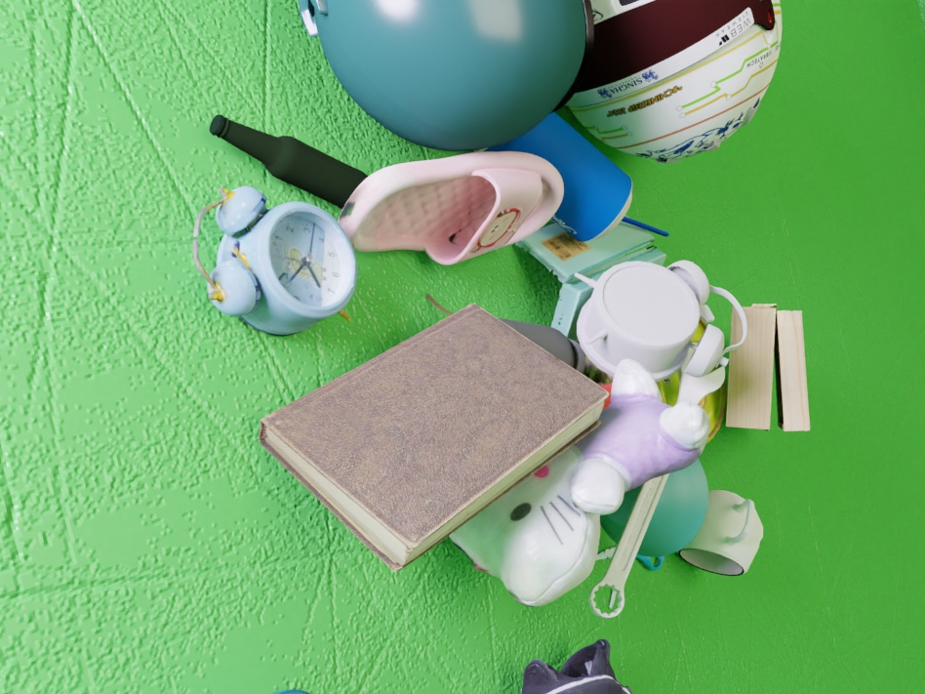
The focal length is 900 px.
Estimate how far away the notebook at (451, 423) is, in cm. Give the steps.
Edge pixels: (318, 500), (535, 343)
Physical size parallel to the image plane ≈ 19.3 cm
Apparent size = √((535 − 318)² + (500 − 343)²) = 268 px
Depth = focal length × physical size / apparent size = 900 × 19.3 / 268 = 64.8 cm
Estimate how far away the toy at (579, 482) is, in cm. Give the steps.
Edge pixels: (694, 403), (509, 592)
Physical size parallel to the image plane ≈ 20.7 cm
Apparent size = √((694 − 509)² + (592 − 403)²) = 264 px
Depth = focal length × physical size / apparent size = 900 × 20.7 / 264 = 70.6 cm
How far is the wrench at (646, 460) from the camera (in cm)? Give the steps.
Edge pixels: (691, 372), (594, 614)
Physical size parallel to the image plane ≈ 22.9 cm
Apparent size = √((691 − 594)² + (614 − 372)²) = 261 px
Depth = focal length × physical size / apparent size = 900 × 22.9 / 261 = 79.0 cm
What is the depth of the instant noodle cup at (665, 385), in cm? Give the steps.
Edge pixels: (584, 371), (707, 325)
Physical size parallel to the image plane ≈ 13.3 cm
Apparent size = √((707 − 584)² + (371 − 325)²) = 131 px
Depth = focal length × physical size / apparent size = 900 × 13.3 / 131 = 91.4 cm
